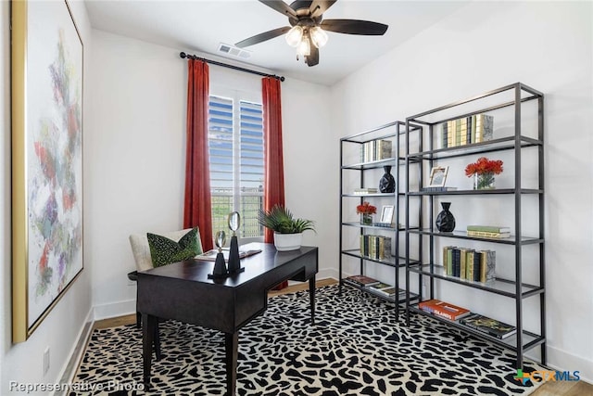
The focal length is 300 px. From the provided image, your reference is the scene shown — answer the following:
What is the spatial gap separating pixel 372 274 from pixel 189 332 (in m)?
2.25

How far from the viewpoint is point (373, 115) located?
3.73 metres

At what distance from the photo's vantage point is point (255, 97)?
3881 millimetres

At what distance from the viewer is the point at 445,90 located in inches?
113

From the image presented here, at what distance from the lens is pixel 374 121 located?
3713 millimetres

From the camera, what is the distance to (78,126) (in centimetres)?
229

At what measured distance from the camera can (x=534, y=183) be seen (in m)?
2.23

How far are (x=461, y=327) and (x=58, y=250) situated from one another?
284cm

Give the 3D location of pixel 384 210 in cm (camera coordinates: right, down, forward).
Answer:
(101, 14, 336)

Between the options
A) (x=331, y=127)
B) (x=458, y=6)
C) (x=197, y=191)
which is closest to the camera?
(x=458, y=6)

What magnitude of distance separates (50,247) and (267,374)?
1505 mm

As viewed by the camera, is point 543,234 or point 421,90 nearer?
point 543,234

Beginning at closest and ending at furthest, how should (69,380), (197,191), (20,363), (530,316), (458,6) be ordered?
1. (20,363)
2. (69,380)
3. (530,316)
4. (458,6)
5. (197,191)

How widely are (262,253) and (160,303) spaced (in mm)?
912

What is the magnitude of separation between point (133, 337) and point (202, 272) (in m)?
1.25

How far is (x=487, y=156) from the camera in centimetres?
252

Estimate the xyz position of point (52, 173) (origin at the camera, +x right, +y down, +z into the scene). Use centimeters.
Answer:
(-132, -13, 160)

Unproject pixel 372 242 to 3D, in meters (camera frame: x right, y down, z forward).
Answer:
(0.86, 0.50, 3.31)

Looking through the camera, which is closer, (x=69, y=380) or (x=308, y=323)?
(x=69, y=380)

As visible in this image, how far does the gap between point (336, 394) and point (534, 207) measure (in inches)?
77.1

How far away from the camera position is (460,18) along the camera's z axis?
2.71 metres

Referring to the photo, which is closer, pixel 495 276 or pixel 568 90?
pixel 568 90

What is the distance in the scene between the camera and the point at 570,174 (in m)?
2.04
